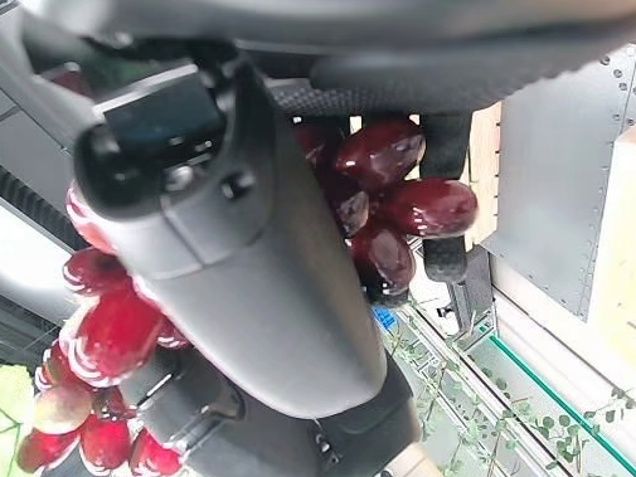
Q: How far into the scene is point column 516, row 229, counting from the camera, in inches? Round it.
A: 33in
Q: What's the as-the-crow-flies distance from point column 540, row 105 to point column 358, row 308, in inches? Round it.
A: 25in
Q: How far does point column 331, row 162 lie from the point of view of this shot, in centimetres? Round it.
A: 10cm
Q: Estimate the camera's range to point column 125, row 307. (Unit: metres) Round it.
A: 0.10m
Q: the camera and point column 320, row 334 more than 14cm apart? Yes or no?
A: No
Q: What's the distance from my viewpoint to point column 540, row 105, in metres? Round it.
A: 0.57m
